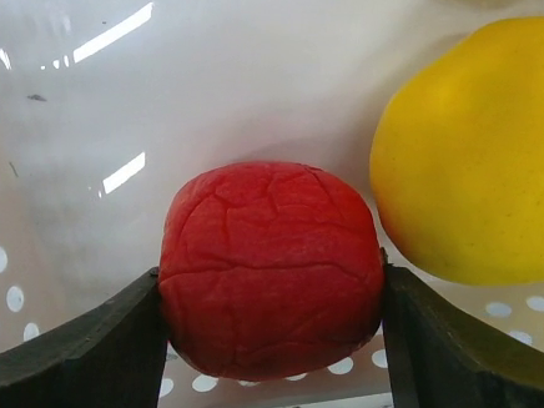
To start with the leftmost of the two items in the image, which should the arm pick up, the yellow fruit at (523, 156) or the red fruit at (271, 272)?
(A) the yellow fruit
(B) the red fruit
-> B
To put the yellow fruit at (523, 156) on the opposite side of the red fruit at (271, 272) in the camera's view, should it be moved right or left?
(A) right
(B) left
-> B
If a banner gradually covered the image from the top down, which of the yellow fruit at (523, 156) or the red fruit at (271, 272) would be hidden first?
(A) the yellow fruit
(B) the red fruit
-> A
